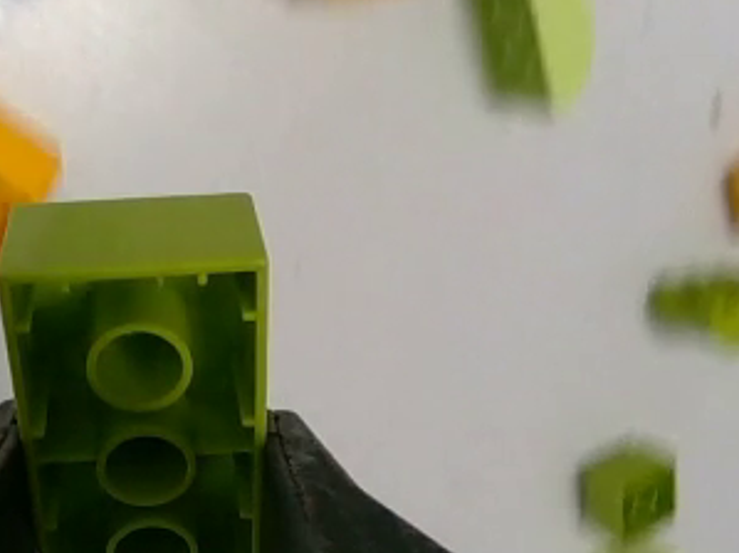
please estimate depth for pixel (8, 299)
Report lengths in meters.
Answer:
0.109 m
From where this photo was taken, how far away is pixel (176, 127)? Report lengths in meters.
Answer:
0.292 m
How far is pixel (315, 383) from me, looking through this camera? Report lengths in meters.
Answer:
0.347 m
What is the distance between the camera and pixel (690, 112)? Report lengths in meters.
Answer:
0.405 m
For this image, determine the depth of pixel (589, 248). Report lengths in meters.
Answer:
0.399 m
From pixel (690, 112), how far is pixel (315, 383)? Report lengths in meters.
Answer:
0.183 m
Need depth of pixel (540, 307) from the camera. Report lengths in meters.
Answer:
0.394 m
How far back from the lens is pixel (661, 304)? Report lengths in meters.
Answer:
0.422 m
